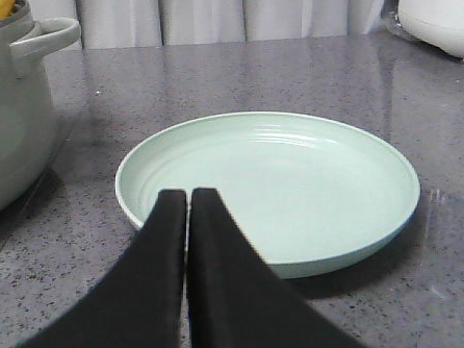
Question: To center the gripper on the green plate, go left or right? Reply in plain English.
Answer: Looks like right.

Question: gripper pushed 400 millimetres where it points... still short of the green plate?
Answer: no

